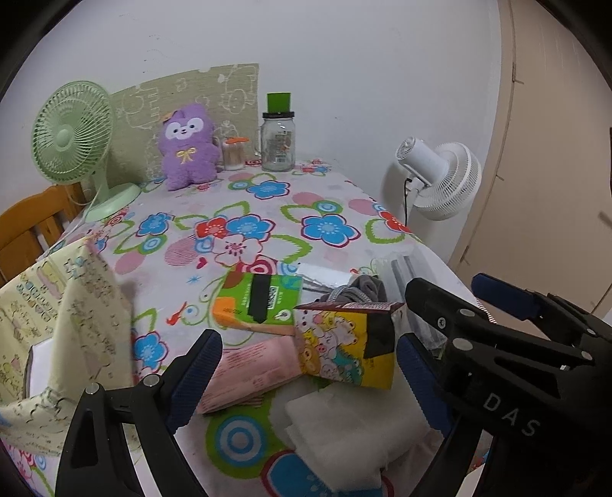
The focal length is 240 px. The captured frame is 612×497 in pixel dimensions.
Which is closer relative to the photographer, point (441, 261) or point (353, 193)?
point (441, 261)

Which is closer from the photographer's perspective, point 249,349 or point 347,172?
point 249,349

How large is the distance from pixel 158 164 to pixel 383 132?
0.70 metres

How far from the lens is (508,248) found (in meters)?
0.80

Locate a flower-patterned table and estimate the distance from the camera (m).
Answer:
[267, 183], 0.452 m

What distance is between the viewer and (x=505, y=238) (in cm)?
81.1

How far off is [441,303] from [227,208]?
35.4 cm

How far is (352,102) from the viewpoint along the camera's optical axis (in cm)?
56.8

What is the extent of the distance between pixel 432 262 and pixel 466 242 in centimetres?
107.7

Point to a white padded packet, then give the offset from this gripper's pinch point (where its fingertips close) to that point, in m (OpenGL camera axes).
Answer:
(344,432), offset (0.022, -0.065, 0.015)

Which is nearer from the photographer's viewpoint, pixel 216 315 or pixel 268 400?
pixel 268 400

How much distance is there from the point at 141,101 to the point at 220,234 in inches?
19.18

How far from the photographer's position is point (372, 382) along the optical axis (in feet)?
0.40

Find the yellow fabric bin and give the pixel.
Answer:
(45,325)

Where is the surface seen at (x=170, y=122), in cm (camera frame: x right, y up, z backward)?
(-32.2, 33.6, -40.2)

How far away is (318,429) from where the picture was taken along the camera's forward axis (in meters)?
0.12

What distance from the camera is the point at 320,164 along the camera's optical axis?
0.56 meters

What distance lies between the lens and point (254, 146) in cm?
57.7

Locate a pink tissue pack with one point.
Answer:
[253, 367]

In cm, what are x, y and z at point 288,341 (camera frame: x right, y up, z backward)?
(-1.6, -6.1, -18.6)

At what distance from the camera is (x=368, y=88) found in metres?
0.55
